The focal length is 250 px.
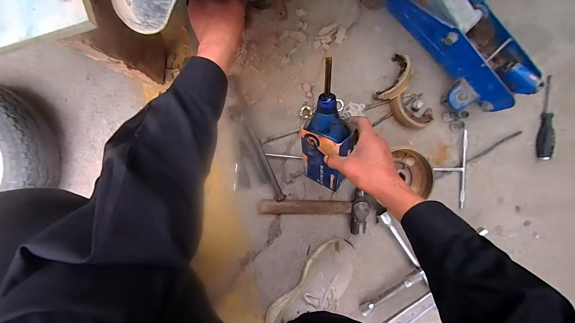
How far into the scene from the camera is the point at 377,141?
368 millimetres

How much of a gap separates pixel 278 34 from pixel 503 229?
723 millimetres

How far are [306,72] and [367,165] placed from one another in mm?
318

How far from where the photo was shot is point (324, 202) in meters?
0.56

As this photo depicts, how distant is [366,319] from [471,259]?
1.431 ft

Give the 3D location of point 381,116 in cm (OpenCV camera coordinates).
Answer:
(22.5, -10.9, 58.8)

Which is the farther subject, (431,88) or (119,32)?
(431,88)

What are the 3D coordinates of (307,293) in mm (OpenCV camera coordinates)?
(40, 269, 501)

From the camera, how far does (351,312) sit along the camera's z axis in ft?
1.95

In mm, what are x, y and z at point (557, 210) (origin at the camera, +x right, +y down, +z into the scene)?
(651, 118, 592)

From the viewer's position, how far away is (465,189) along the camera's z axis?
604 millimetres

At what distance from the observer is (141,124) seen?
0.27 meters

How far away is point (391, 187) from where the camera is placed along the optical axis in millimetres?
333

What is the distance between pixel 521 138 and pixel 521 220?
206mm

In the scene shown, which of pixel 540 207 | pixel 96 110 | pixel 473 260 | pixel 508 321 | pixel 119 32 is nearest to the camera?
pixel 508 321

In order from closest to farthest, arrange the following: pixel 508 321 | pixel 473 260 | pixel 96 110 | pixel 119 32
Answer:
pixel 508 321, pixel 473 260, pixel 119 32, pixel 96 110

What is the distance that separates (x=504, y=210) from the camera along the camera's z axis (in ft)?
2.00

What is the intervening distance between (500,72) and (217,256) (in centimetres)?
71.3

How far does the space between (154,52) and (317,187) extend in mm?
453

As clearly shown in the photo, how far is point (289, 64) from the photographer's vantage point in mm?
575

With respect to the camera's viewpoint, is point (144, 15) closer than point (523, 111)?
Yes

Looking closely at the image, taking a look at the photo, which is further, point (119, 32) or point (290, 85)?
point (290, 85)

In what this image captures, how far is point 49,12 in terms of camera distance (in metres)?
0.27
